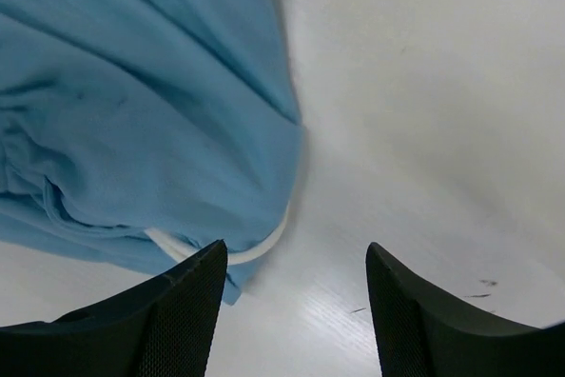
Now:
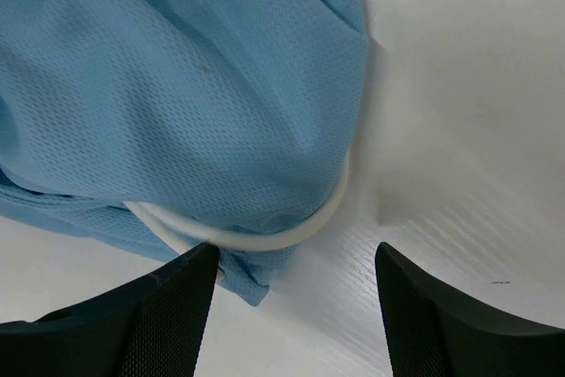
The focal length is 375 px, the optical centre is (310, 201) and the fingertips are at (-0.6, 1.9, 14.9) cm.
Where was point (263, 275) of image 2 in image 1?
[238, 281]
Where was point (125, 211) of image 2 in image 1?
[146, 238]
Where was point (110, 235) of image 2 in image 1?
[130, 256]
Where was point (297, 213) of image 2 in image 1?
[257, 237]
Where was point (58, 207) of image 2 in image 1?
[101, 234]
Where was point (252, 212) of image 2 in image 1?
[230, 237]
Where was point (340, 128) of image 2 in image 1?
[287, 182]
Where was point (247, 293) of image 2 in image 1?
[227, 295]
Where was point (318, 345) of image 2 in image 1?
[279, 338]
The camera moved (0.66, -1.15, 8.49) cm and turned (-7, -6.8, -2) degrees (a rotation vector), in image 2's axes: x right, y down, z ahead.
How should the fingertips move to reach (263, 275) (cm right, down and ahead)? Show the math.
Same point in image 1: (238, 281)
Lens distortion: small
Without the rotation = (238, 281) rotated by (7, 6.8, 2) degrees = (282, 231)
Parallax in y = 231 - 275 = -44 px
Pixels from centre = 231 - 201 = 30 px
Depth = (focal length * move down - pixels from centre * move ahead) / parallax = (375 * (-1.15) - 30 * 8.49) / (-44) = (-431.25 - 254.7) / (-44) = -685.95 / (-44) = 15.6 cm
Right of the camera = (x - centre x) * depth / focal length = (263 - 310) * 15.6 / 375 = -2.0 cm
Down from the camera = (y - centre y) * depth / focal length = (275 - 201) * 15.6 / 375 = 3.1 cm
From the fingertips = (right, down, depth) - fingertips = (-2.0, 3.1, 15.6) - (-0.6, 1.9, 14.9) = (-1.4, 1.2, 0.7) cm
Would closing now pinch that exact spot? maybe
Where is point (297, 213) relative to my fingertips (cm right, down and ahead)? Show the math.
Same point in image 1: (257, 237)
Lens distortion: small
Without the rotation = (257, 237) rotated by (7, 6.8, 2) degrees = (302, 190)
Parallax in y = 190 - 213 = -23 px
Pixels from centre = 190 - 201 = -11 px
Depth = (focal length * move down - pixels from centre * move ahead) / parallax = (375 * (-1.15) - (-11) * 8.49) / (-23) = (-431.25 - (-93.39)) / (-23) = -337.86 / (-23) = 14.7 cm
Right of the camera = (x - centre x) * depth / focal length = (297 - 310) * 14.7 / 375 = -0.5 cm
Down from the camera = (y - centre y) * depth / focal length = (213 - 201) * 14.7 / 375 = 0.5 cm
From the fingertips = (right, down, depth) - fingertips = (-0.5, 0.5, 14.7) - (-0.6, 1.9, 14.9) = (0.1, -1.4, -0.2) cm
Would closing now pinch that exact spot? maybe
